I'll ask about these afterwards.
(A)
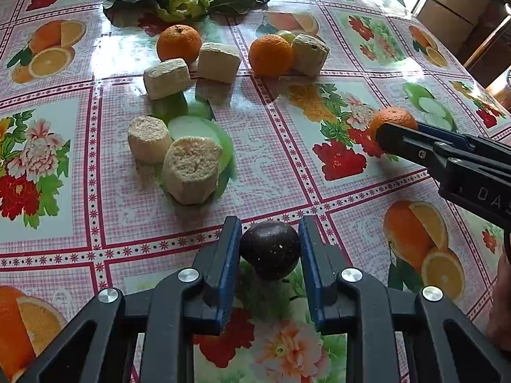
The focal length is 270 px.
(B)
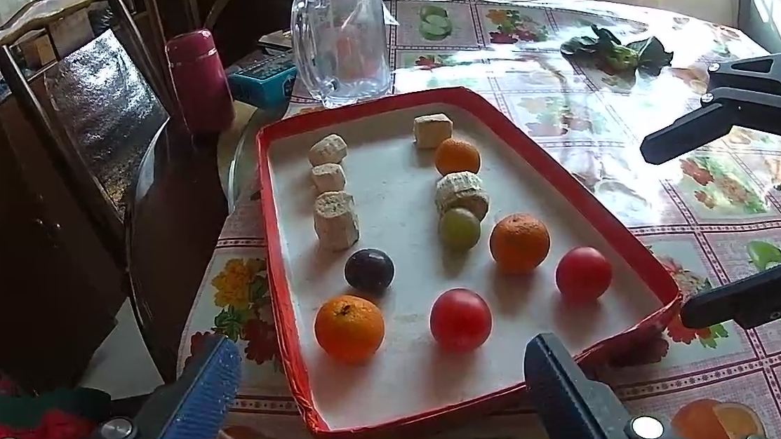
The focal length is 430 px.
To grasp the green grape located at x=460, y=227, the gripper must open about 2.7 cm.
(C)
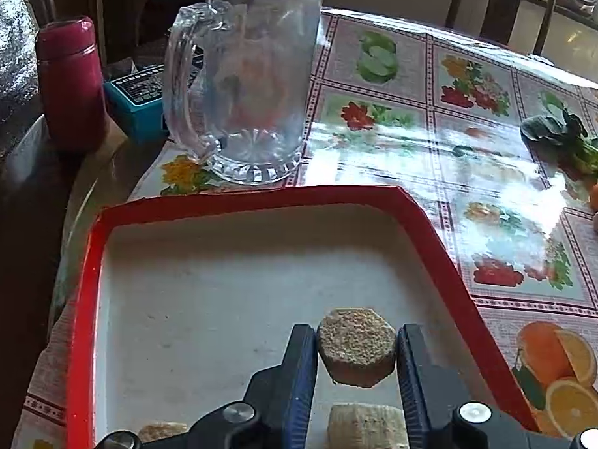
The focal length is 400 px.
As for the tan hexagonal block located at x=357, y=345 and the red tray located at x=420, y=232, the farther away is the red tray.
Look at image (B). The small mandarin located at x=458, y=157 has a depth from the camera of 31.3 cm.
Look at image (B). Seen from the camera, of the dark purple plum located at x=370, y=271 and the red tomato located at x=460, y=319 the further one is the dark purple plum.
